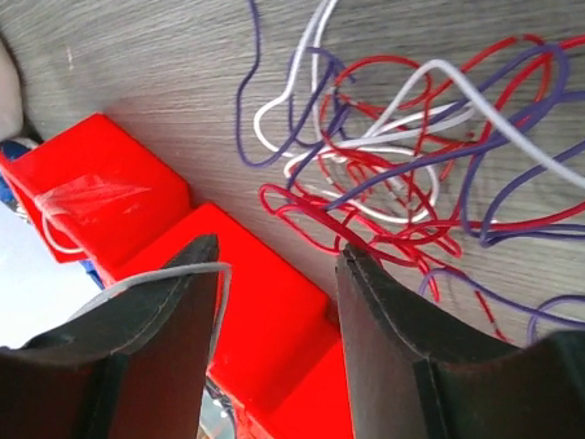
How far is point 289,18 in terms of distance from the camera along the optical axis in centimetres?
17.7

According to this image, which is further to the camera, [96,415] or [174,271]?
[174,271]

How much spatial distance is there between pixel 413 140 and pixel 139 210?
206 millimetres

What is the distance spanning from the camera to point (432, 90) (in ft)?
0.489

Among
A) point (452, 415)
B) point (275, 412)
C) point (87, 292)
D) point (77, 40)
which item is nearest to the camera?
point (452, 415)

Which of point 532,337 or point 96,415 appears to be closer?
point 96,415

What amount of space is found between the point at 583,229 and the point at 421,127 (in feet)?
0.179

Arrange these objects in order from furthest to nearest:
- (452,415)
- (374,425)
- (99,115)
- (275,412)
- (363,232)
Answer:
(99,115) > (275,412) > (363,232) > (374,425) > (452,415)

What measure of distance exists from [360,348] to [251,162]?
0.551 ft

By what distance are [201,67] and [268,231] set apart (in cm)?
10.4

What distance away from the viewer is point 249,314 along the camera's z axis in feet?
0.929

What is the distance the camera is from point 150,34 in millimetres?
251

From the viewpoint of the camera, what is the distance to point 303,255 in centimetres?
28.6

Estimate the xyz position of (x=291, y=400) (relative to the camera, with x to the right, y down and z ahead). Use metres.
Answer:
(0.000, 0.089, 0.255)

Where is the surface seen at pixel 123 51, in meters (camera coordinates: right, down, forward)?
(-0.097, -0.097, 0.284)

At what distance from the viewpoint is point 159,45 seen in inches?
9.88

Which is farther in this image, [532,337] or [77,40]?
[77,40]

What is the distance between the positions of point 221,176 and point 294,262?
0.066 meters

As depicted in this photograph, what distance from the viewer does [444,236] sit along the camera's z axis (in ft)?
0.626

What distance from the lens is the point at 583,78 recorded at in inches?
4.79

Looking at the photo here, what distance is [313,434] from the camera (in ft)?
0.799

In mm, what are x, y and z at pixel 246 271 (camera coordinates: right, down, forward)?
(-27, 30, 299)

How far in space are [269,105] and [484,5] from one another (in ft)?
0.341
